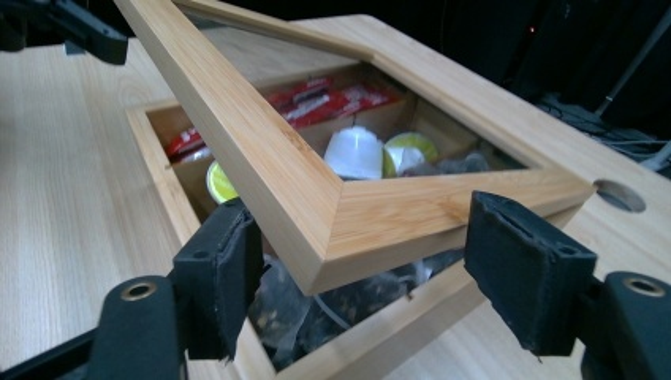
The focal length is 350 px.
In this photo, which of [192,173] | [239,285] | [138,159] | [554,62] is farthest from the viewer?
[554,62]

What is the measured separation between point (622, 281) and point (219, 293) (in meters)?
0.07

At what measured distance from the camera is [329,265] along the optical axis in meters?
0.07

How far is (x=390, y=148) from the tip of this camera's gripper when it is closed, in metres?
0.16

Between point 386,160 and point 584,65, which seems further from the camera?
point 584,65

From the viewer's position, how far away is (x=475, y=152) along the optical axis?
0.25 metres

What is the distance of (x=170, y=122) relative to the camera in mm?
258

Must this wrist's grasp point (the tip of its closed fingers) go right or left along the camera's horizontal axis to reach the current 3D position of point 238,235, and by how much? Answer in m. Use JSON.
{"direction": "left", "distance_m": 0.030}

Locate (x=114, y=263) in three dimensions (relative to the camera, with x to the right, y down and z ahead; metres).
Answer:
(-0.152, 0.051, 0.236)

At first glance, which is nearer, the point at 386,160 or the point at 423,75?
the point at 386,160

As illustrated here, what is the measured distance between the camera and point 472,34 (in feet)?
4.93

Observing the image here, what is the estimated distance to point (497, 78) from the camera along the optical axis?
1567 mm

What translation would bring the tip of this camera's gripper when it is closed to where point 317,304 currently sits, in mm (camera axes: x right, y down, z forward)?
(-17, 48, 51)

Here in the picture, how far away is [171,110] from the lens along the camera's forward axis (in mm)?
253

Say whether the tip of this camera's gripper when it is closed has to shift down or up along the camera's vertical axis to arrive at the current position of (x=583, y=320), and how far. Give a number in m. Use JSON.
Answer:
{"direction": "down", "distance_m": 0.018}

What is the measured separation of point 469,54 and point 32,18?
1653 millimetres

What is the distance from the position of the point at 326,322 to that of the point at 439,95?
21.3 cm

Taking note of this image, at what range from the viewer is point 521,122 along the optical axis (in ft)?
1.46

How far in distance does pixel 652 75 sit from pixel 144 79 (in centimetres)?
213.4

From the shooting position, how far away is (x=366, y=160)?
24.5 centimetres

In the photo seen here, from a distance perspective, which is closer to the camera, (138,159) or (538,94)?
(138,159)

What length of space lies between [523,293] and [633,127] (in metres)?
2.27

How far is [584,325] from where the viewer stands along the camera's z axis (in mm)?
65

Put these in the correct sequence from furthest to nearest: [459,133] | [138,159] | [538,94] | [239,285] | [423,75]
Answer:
[538,94], [423,75], [138,159], [459,133], [239,285]

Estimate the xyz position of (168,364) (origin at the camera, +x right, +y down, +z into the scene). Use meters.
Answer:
(-0.023, 0.024, 0.047)

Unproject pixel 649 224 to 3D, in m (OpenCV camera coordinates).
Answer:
(0.302, 0.033, 0.328)

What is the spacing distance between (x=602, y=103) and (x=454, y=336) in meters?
2.19
